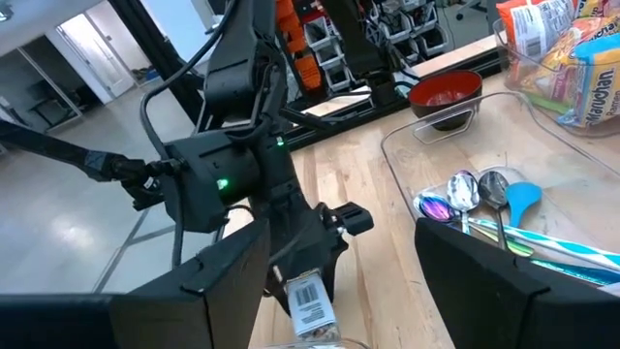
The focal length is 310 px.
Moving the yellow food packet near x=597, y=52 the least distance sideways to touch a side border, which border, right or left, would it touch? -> Right
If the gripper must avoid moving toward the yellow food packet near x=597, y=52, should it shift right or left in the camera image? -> Left
